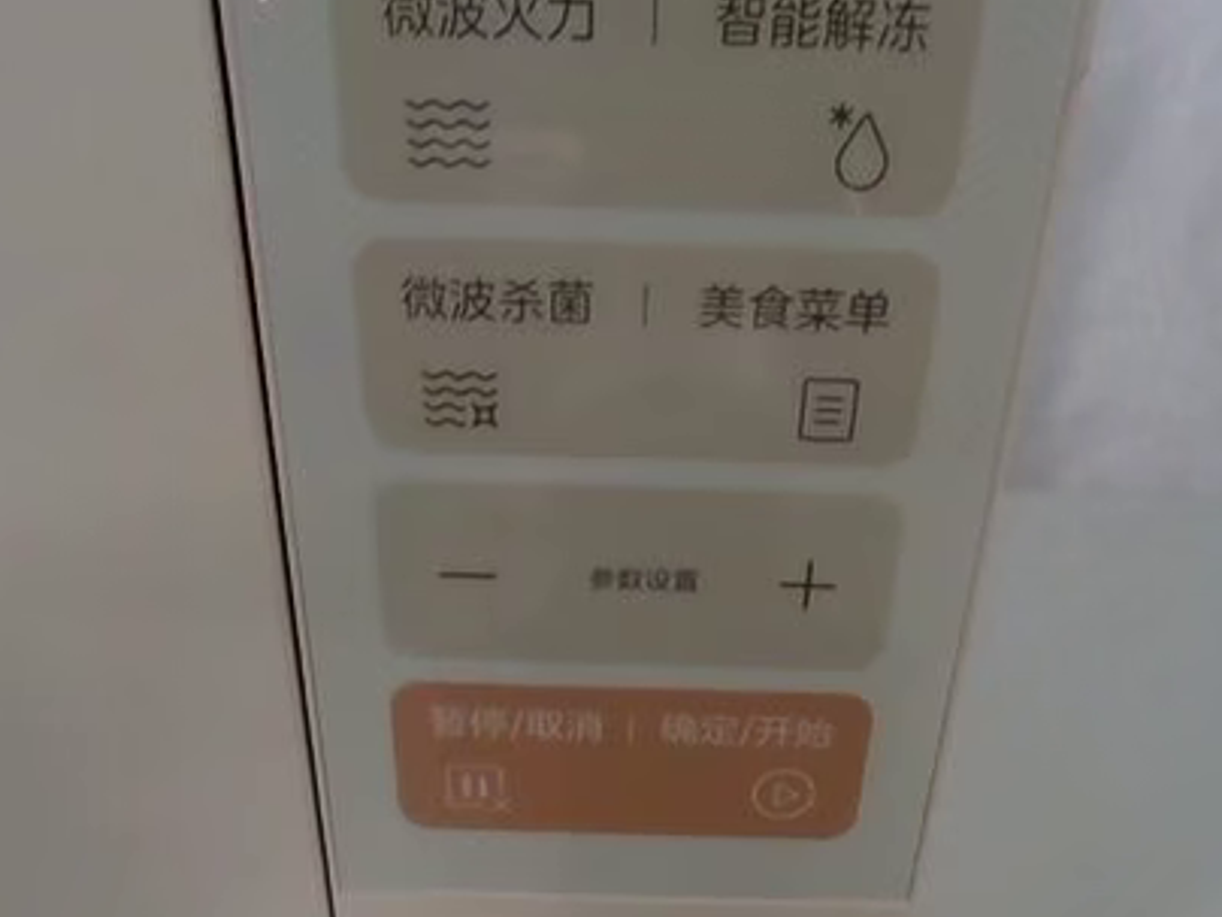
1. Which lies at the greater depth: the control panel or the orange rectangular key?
the orange rectangular key
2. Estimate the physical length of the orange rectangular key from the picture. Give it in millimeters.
close to 59 millimetres
